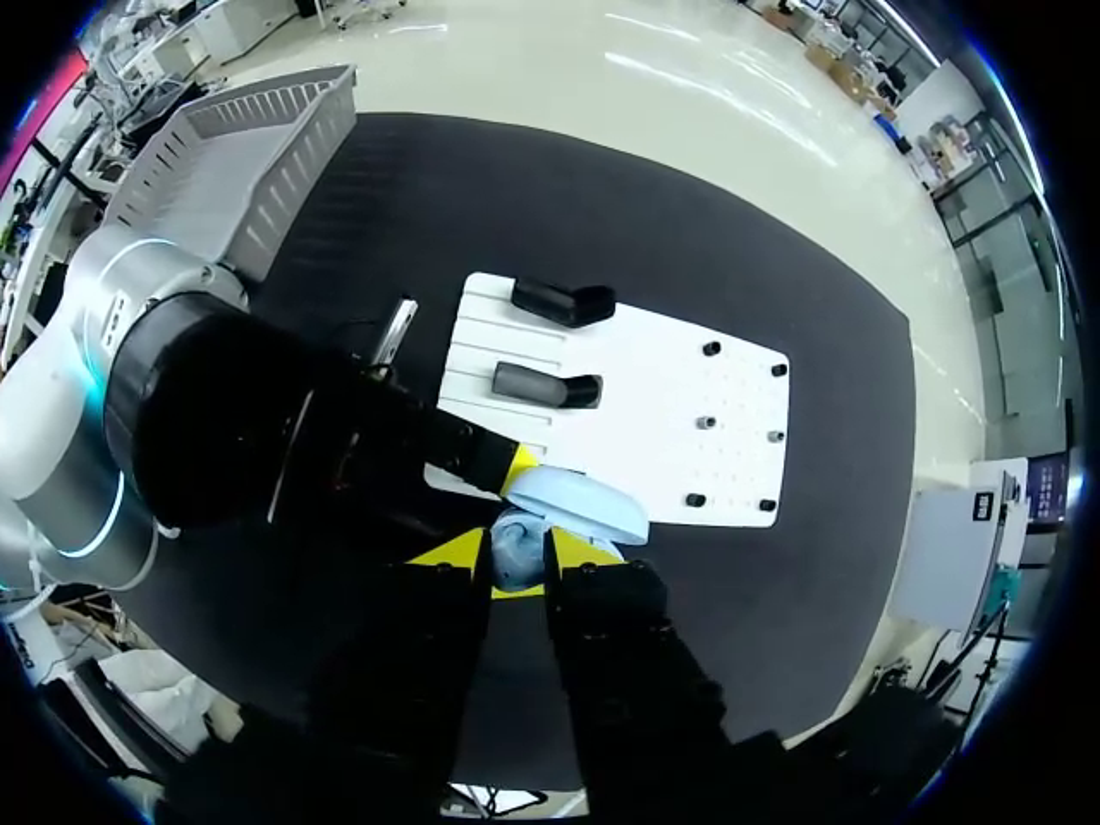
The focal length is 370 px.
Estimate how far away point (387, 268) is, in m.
0.257
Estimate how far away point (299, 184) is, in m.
0.241
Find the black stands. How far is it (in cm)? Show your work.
Pixel: (547, 387)
Edge pixels: (492, 380), (600, 395)
Apparent size = √((600 − 492)² + (395 − 380)²) = 109 px
Actual size ≈ 6.7 cm
Depth = focal length × actual size / apparent size = 370 × 6.7 / 109 = 22.7 cm
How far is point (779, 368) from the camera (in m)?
0.268
